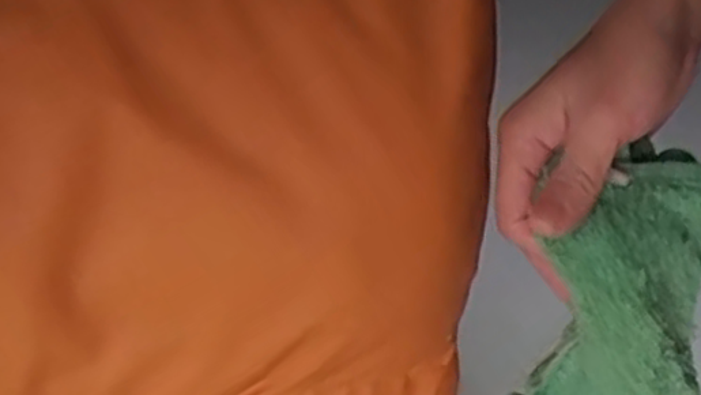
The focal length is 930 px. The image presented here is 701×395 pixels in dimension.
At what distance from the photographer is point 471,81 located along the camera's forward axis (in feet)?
1.672

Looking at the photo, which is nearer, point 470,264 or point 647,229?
point 647,229

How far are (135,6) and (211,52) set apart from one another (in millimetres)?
42

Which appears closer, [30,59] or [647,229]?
[647,229]

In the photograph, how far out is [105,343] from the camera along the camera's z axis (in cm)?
51.0

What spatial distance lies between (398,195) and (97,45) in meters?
0.171

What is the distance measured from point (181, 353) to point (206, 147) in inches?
4.82

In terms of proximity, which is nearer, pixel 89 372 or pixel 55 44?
pixel 55 44

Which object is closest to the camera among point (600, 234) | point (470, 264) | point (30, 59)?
point (600, 234)

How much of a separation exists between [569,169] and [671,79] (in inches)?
2.22

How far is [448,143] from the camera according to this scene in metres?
0.514

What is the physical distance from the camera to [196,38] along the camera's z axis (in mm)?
476

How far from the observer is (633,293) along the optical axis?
36.4 cm

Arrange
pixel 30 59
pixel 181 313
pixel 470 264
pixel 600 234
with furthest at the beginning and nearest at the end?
pixel 470 264 → pixel 181 313 → pixel 30 59 → pixel 600 234

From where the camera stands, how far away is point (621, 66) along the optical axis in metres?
0.369

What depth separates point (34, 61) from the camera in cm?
45.8

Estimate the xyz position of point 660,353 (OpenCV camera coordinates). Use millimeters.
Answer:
(130, 65, 378)

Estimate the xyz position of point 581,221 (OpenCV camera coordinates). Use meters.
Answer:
(0.094, 0.010, 0.373)

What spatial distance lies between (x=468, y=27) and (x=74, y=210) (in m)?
0.222

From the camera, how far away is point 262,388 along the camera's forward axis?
558 mm

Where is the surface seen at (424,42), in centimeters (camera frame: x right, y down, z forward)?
(3.9, -8.1, 49.5)

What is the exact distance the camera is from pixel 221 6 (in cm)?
48.2

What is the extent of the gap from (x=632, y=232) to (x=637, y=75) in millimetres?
63
